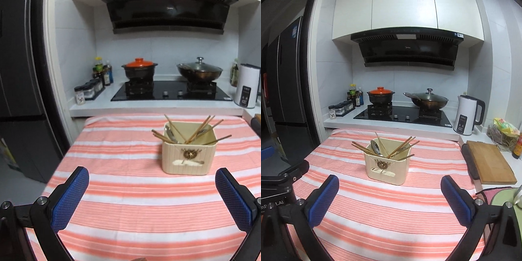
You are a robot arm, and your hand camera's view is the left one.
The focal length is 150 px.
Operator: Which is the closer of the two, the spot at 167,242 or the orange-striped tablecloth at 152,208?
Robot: the spot at 167,242
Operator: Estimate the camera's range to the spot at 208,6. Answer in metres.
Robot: ~0.675 metres
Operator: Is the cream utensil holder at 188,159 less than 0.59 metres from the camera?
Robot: yes
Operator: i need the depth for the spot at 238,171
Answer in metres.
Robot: ~0.399 metres
